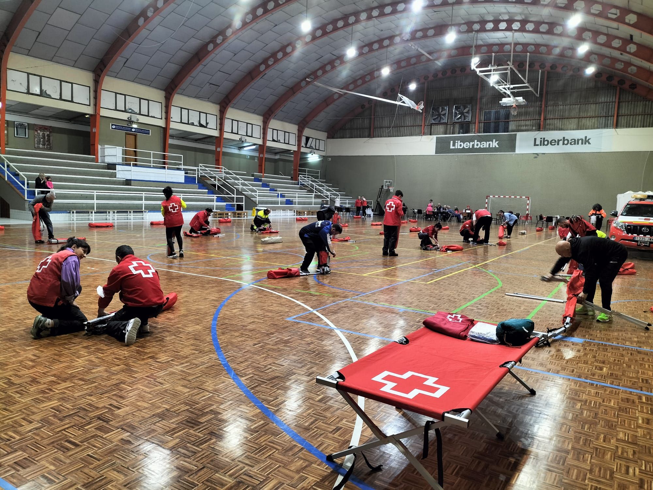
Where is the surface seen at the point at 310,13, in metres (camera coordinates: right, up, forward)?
(-0.91, 13.49, 26.14)

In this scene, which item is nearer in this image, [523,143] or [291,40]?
[291,40]

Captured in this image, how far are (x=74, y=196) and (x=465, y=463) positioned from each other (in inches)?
956

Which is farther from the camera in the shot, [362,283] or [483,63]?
[483,63]

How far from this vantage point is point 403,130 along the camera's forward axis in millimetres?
40844

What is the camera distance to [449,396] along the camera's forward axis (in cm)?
295

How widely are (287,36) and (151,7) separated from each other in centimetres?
880

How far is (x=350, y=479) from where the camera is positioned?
2.81 m

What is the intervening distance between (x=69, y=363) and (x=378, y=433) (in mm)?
3478

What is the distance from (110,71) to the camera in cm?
2658

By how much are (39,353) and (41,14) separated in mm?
22892

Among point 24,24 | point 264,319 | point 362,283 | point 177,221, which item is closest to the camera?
point 264,319

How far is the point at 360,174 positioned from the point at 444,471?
138 ft

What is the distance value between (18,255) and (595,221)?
22.7m

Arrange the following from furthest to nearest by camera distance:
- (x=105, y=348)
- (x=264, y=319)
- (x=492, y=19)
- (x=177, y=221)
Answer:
(x=492, y=19) > (x=177, y=221) > (x=264, y=319) > (x=105, y=348)

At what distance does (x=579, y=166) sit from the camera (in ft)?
110

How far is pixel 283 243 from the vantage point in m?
16.0

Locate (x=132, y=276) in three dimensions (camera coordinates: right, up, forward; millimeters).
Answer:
(-2287, -368, 5281)

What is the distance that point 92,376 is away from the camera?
4.29 meters

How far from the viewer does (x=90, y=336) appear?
5430mm

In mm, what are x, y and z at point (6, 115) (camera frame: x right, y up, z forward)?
(-18542, 7490, 25891)

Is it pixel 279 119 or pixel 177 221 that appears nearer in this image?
pixel 177 221

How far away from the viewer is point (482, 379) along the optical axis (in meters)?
3.25
